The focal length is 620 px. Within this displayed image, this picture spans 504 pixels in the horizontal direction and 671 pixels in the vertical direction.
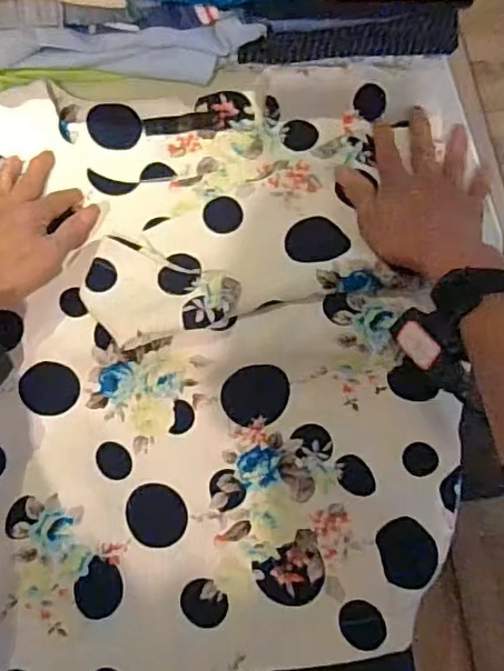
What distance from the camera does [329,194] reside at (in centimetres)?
57.5

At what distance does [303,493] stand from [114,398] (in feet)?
0.58

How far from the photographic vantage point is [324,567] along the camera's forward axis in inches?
19.79

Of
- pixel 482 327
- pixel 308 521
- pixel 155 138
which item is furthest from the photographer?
pixel 155 138

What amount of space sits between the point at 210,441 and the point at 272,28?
1.204 ft

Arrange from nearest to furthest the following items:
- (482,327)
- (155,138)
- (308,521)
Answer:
(482,327), (308,521), (155,138)

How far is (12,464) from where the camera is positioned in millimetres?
503

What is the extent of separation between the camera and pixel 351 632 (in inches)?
18.88

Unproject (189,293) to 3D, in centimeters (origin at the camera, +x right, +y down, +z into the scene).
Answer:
(-5.3, -3.3, 50.4)

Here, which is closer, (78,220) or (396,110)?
(78,220)

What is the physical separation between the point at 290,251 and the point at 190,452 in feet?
0.64

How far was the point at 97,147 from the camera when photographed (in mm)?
571

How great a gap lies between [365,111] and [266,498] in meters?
0.36

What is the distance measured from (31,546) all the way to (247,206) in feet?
1.12

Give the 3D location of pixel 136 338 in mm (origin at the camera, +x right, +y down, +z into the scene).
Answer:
(-94, 3, 487)

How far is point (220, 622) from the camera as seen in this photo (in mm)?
486

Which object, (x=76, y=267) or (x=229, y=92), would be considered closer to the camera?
(x=76, y=267)

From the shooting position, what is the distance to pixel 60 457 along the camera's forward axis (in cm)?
50.9

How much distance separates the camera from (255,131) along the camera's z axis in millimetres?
593

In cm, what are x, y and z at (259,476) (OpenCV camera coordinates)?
(0.3, 11.9, 53.5)

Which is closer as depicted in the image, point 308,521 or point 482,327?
point 482,327

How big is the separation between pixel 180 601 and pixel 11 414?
209 millimetres

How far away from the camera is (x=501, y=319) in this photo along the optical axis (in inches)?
17.86
